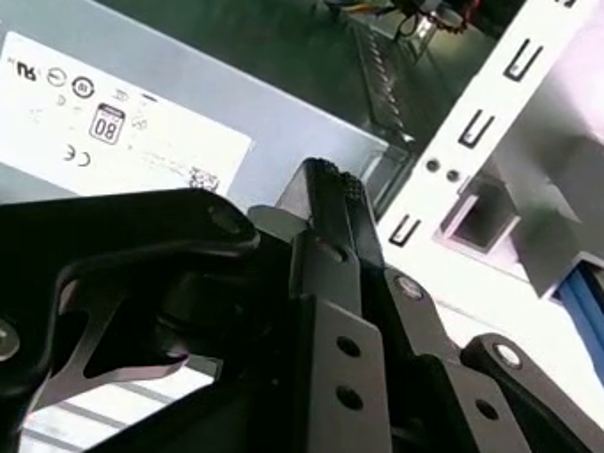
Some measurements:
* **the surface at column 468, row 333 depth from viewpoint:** 18.0 inches
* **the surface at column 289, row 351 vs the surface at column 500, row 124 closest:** the surface at column 289, row 351
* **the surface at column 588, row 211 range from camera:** 13.8 inches
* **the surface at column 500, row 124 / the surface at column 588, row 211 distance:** 7.0 inches
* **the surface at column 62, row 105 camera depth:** 8.3 inches
